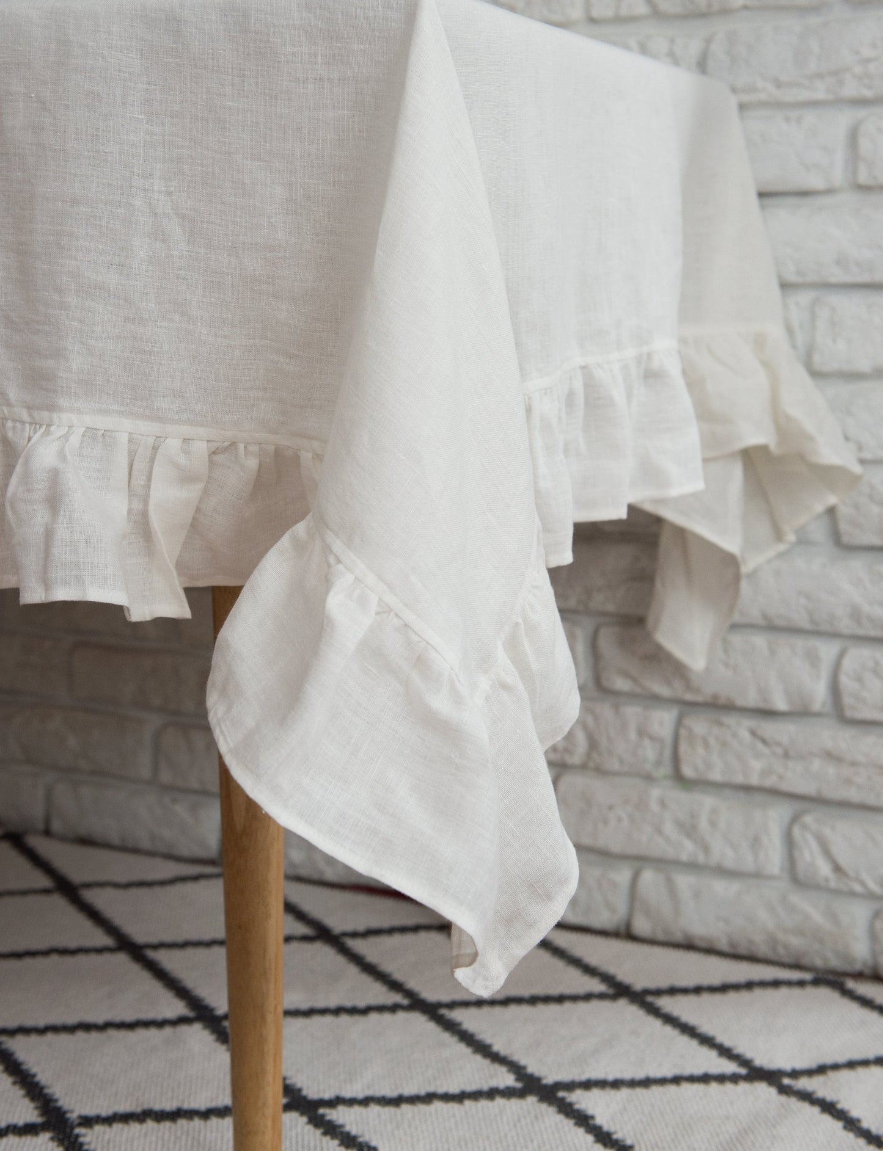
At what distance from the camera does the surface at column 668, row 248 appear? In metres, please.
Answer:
~1.26 m
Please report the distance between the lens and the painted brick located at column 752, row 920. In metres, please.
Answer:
~1.55 m
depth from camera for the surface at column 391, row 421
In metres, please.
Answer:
~0.96 m
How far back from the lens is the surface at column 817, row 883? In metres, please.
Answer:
~1.53 m
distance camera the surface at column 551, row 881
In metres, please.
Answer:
~1.00 m
